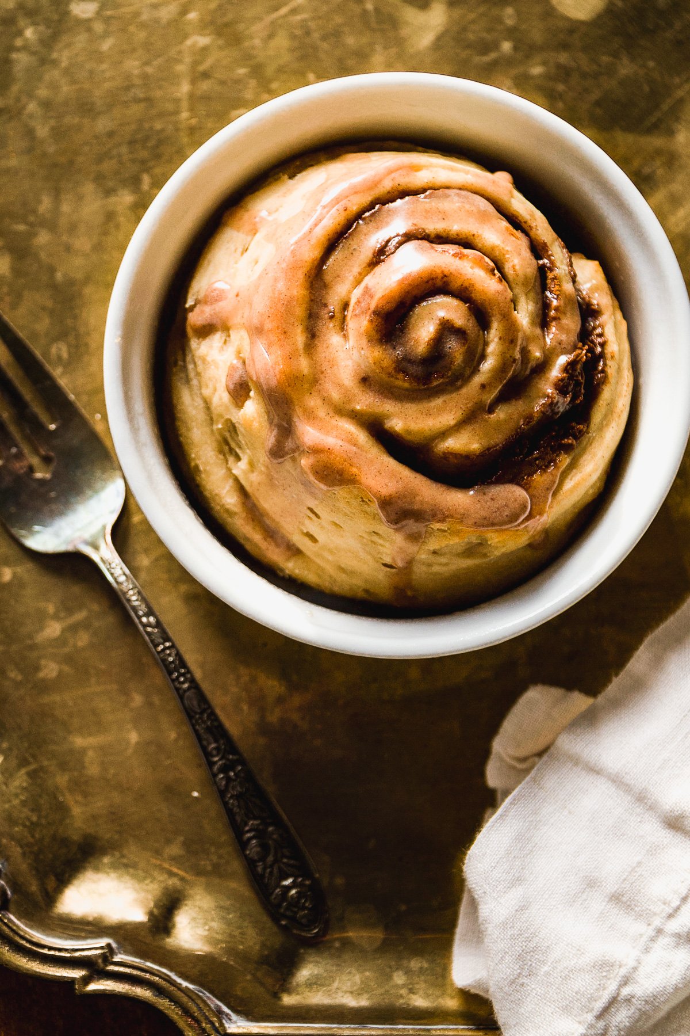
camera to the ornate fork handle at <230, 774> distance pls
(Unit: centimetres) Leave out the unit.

27.9

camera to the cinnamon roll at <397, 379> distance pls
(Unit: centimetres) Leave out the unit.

21.4

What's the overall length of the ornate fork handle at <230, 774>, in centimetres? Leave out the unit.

10.0

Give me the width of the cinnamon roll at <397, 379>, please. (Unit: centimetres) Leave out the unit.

8.2

